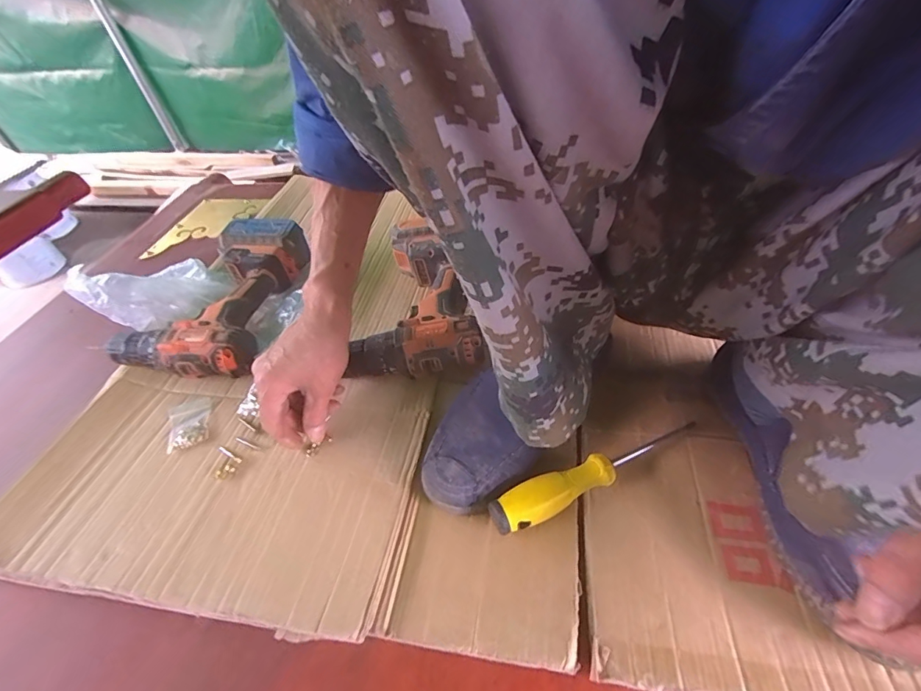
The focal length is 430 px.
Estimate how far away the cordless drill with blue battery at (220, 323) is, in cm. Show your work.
Edge pixels: (145, 367), (294, 221)
Real size across the view ≈ 26.3 cm
Size in the image = sqrt((294 - 145)^2 + (367 - 221)^2) = 209 px
Depth = focal length * real size / size in the image = 430 * 26.3 / 209 = 54.1 cm
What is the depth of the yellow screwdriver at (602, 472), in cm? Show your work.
Edge pixels: (493, 523), (696, 422)
Real size across the view ≈ 19.6 cm
Size in the image = sqrt((696 - 493)^2 + (523 - 422)^2) = 227 px
Depth = focal length * real size / size in the image = 430 * 19.6 / 227 = 37.1 cm
